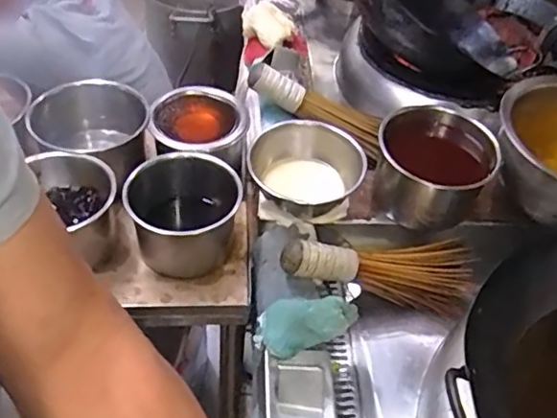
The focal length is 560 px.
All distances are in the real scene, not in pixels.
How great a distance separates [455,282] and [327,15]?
89.3cm

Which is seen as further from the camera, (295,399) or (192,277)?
(192,277)

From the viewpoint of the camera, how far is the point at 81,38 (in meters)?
1.049

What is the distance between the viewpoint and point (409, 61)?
3.475 ft

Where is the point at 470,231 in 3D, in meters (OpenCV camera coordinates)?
(0.309, 0.036, 0.906)

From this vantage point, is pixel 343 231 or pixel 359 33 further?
pixel 359 33

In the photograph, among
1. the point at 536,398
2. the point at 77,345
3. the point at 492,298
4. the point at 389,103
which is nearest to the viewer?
the point at 77,345

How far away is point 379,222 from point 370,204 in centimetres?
3.2

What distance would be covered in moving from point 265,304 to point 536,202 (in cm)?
44.4

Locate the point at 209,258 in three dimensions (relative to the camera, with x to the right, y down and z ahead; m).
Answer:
(-0.099, 0.071, 0.804)

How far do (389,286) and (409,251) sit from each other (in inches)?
2.33

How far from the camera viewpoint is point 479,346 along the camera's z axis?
0.577 meters

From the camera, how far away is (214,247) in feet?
2.618

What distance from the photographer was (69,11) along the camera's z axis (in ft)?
3.555

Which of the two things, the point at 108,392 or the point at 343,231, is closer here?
the point at 108,392

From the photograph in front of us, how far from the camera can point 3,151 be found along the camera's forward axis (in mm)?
290

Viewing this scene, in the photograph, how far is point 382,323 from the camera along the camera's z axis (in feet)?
2.645

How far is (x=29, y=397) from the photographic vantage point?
348 millimetres

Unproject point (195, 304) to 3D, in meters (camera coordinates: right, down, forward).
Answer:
(-0.115, 0.131, 0.774)

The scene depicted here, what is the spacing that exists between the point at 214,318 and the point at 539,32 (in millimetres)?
983

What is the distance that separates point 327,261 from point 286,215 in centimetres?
12.6

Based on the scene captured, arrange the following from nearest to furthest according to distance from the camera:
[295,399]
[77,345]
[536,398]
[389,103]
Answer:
[77,345]
[295,399]
[536,398]
[389,103]

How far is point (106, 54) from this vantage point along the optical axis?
1.059 m
